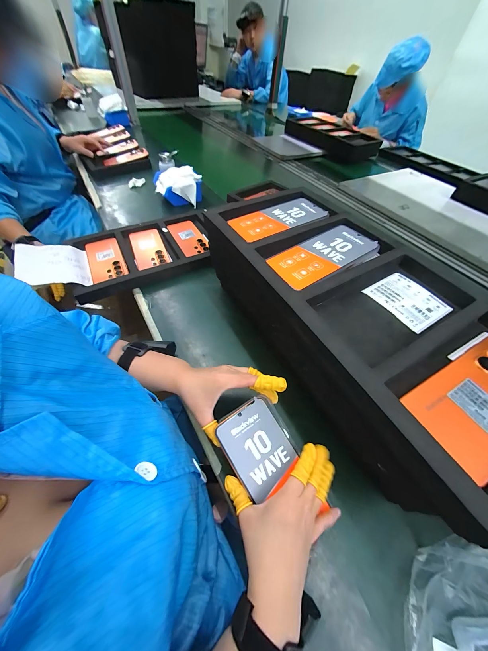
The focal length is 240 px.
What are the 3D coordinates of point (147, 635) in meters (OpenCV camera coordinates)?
(-0.060, 0.193, 0.146)

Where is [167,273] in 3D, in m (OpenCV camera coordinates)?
(-0.179, -0.121, 0.548)

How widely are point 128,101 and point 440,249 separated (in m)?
1.58

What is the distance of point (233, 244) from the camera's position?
1.130ft

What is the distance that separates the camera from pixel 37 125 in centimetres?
77.5

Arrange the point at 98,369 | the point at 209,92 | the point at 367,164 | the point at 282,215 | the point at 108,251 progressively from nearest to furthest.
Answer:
the point at 98,369 < the point at 282,215 < the point at 108,251 < the point at 367,164 < the point at 209,92

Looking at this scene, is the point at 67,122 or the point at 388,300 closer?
the point at 388,300

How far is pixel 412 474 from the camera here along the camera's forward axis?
21.6 centimetres

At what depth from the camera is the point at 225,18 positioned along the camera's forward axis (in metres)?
1.77

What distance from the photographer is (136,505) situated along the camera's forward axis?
0.19 metres

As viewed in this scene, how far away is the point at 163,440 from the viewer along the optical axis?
0.25 m

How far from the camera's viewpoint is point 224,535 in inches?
15.62

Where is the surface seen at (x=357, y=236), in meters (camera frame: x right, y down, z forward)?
(0.181, -0.143, 0.376)

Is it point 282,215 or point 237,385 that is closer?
point 237,385

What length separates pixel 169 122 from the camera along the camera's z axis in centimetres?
143.8

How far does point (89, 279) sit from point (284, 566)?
1.977 feet

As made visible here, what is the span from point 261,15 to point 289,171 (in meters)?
1.41

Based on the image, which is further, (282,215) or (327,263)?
(282,215)

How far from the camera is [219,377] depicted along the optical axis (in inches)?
12.05

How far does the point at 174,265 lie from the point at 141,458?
0.43m

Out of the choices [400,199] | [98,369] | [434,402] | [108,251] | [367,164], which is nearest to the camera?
[434,402]

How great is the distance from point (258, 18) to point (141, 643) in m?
2.62

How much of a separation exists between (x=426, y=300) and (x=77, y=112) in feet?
6.28
